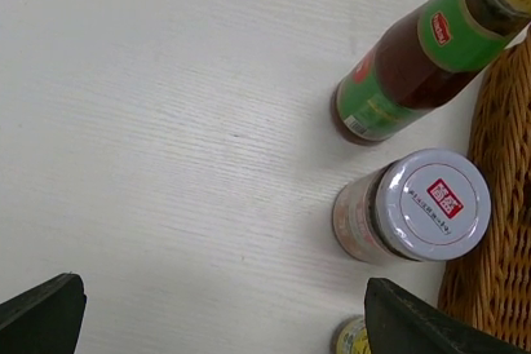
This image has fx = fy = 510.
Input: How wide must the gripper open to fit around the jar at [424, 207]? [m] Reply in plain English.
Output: Side to side, the width of the jar at [424, 207] is about 0.056 metres.
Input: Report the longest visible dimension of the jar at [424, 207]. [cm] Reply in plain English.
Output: The maximum extent of the jar at [424, 207] is roughly 10.0 centimetres.
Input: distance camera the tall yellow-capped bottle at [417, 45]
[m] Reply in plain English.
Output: From where the picture was taken, the tall yellow-capped bottle at [417, 45] is about 0.247 metres away.
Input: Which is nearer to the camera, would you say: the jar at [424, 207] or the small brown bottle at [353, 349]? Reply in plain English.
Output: The nearer to the camera, of the jar at [424, 207] and the small brown bottle at [353, 349], is the jar.
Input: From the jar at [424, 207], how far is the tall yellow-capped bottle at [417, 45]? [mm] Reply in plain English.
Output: The jar at [424, 207] and the tall yellow-capped bottle at [417, 45] sit about 82 millimetres from each other.
